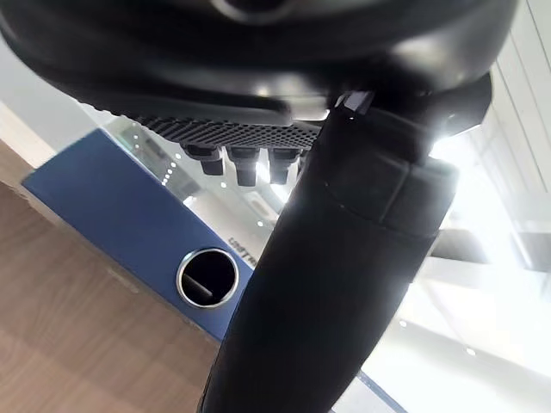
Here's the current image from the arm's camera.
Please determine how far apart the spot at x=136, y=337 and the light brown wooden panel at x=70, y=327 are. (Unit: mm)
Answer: 84
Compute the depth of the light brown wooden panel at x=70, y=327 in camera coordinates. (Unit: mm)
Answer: 344
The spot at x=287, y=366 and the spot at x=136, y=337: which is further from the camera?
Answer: spot at x=136, y=337
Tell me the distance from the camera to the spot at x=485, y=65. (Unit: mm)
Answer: 46
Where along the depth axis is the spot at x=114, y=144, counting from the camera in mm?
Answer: 101
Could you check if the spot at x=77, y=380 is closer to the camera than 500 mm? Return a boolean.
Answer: True
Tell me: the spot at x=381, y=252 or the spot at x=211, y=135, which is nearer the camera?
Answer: spot at x=381, y=252
